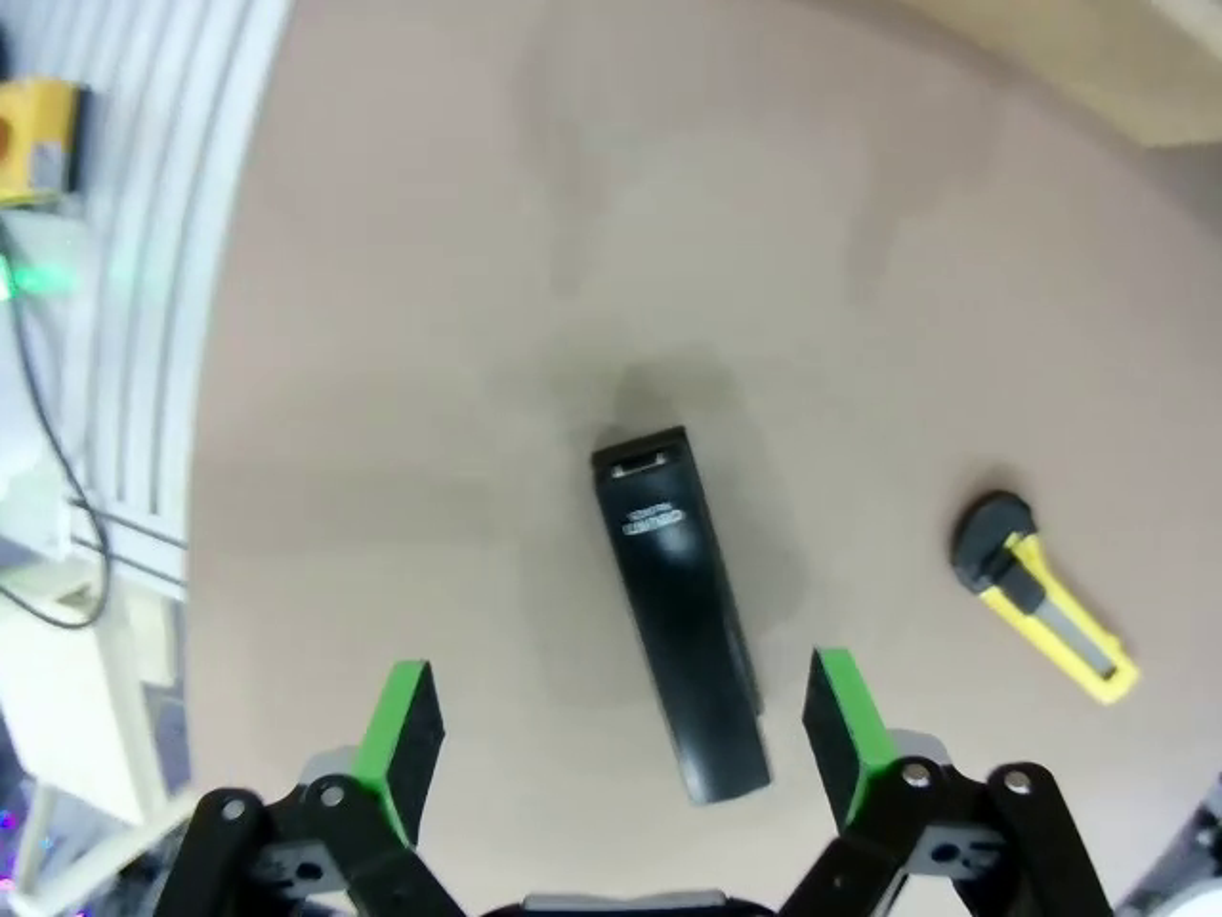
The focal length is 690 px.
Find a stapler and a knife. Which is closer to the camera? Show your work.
Stapler: pixel (682, 614), depth ≈ 20.0 cm
Knife: pixel (1047, 597), depth ≈ 23.7 cm
Compare the depths: 20.0 < 23.7
Answer: stapler
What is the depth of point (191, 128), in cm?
30.8
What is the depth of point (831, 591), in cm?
24.3
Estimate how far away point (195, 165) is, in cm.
31.4
